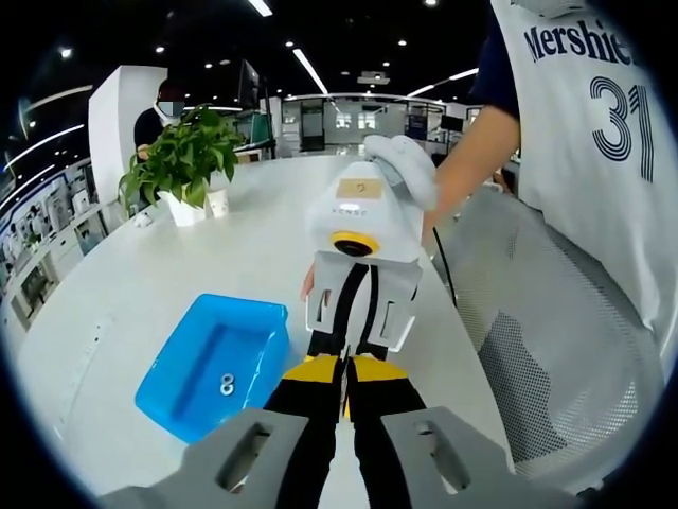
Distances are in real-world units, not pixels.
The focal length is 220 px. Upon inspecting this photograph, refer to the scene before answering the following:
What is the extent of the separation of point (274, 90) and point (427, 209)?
6.32 m

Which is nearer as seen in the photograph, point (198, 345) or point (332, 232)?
point (332, 232)

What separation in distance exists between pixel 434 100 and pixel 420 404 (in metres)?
6.76

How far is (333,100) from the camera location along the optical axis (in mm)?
4836

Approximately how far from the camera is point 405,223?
0.13 m

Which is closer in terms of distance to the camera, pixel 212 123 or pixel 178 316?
pixel 178 316

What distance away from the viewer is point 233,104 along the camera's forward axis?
4.15 meters

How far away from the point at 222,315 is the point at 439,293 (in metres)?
0.30

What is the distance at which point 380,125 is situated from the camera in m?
5.11

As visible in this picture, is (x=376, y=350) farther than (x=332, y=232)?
Yes

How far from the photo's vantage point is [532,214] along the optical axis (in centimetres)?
22.0

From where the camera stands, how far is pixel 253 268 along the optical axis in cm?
36.9

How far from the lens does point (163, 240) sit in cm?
48.0

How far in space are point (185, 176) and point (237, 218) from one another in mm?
193

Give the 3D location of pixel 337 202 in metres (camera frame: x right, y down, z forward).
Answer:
(-0.003, -0.029, 0.118)

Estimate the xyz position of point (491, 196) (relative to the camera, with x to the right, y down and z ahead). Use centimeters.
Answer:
(23.2, -9.4, 28.7)

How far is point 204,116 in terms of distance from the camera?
445 mm

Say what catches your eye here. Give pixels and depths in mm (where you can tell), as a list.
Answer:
- potted plant [181, 159]: 382 mm
- blue container [175, 398]: 152 mm
- mesh chair [551, 371]
